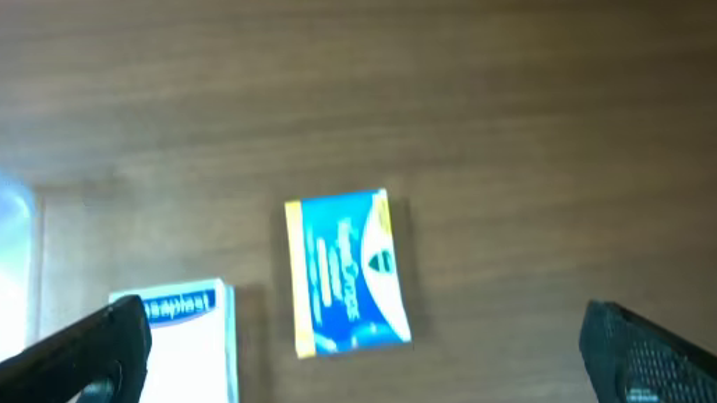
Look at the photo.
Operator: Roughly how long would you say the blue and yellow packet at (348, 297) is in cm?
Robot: 11.2 centimetres
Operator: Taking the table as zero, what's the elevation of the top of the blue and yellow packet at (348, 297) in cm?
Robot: 3.3 centimetres
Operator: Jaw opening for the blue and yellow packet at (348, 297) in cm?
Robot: 7.5 centimetres
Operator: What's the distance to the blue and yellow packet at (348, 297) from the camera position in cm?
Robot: 32.4 centimetres
